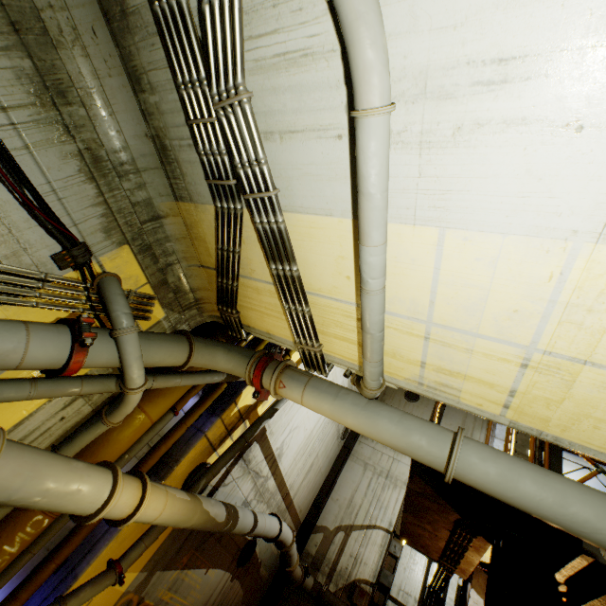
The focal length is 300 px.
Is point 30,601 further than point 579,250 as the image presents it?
Yes

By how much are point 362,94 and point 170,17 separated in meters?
1.99

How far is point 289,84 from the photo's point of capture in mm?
2510

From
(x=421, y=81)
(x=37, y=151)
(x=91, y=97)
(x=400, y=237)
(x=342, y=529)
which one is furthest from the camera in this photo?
(x=342, y=529)

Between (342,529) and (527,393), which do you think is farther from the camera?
(342,529)

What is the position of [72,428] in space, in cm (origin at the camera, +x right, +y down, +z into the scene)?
(-352, 192, 463)

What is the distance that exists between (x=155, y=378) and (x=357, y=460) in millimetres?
13155

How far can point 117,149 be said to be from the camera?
384cm

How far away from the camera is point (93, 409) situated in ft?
15.8

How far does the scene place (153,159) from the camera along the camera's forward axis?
3.96 m

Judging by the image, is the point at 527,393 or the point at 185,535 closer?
the point at 527,393

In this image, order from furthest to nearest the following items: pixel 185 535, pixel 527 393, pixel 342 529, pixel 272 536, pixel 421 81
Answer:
pixel 342 529 > pixel 272 536 > pixel 185 535 > pixel 527 393 > pixel 421 81

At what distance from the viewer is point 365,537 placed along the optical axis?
12.5 m

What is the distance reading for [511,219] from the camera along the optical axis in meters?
2.21

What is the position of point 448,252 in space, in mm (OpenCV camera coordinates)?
(1246, -434, 2598)

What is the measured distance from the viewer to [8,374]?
347 centimetres

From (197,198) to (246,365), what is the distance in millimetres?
2643

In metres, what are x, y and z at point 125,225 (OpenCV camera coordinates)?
(-2.44, -1.06, 4.16)

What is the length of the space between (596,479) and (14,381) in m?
13.4

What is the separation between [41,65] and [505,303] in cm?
508

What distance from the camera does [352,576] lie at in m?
11.6

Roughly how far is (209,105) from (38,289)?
112 inches

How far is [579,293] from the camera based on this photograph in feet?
7.36
